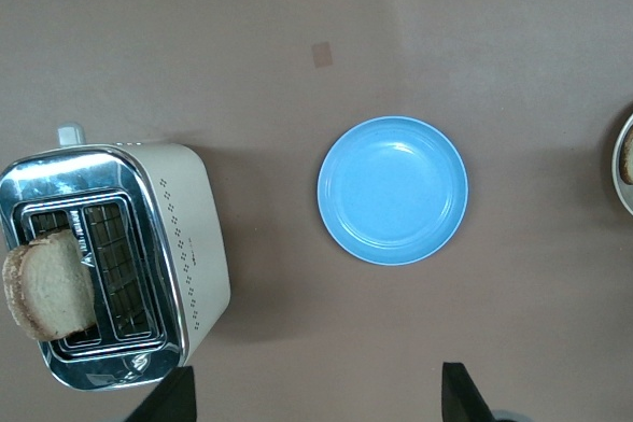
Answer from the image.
(1) If you faced the camera, which of your ears, left or right, would be nearer to the toaster?
Solution: right
(2) After a vertical flip of this frame, where would the toaster appear: right or left?
Solution: left
